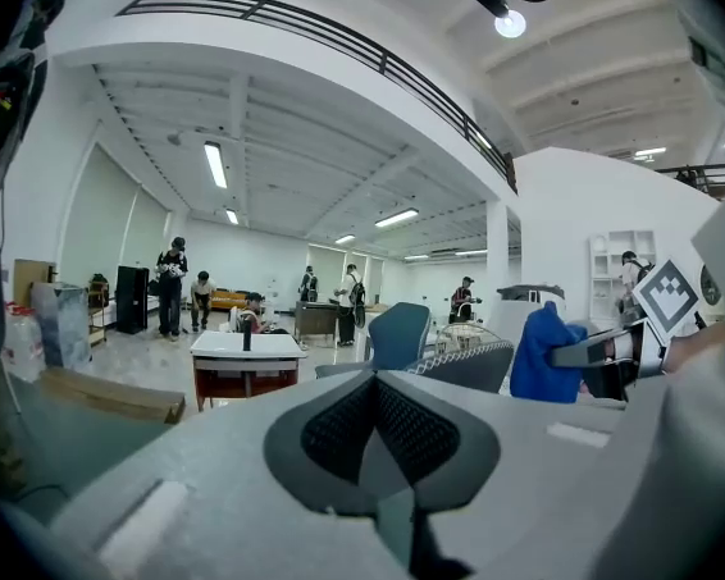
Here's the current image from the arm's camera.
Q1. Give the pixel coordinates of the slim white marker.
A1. I can't tell, because I don't see any slim white marker.

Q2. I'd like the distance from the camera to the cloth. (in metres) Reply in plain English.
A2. 0.17 m or so.

